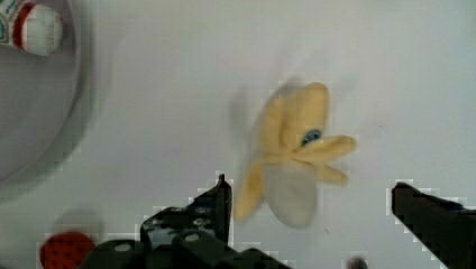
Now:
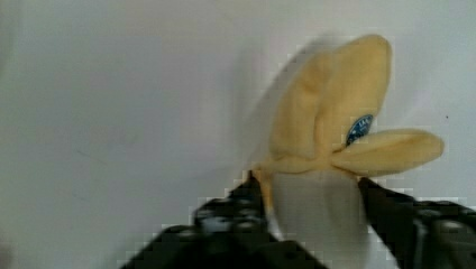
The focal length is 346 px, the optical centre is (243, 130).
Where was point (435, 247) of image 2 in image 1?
on the gripper
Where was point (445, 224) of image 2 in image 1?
on the gripper
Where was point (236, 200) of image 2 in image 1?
on the gripper
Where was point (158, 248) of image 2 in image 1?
on the gripper
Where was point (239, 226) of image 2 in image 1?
on the gripper
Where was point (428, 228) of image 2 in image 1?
on the gripper
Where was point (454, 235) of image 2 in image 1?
on the gripper
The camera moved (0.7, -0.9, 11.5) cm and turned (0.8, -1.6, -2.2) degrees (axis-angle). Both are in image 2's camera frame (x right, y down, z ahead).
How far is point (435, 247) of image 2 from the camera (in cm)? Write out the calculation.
Match in image 1: it moves with the camera, so can't triangulate
Estimated depth: about 11.2 cm
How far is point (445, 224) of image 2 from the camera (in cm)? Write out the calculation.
Match in image 1: it moves with the camera, so can't triangulate
Estimated depth: about 11.3 cm
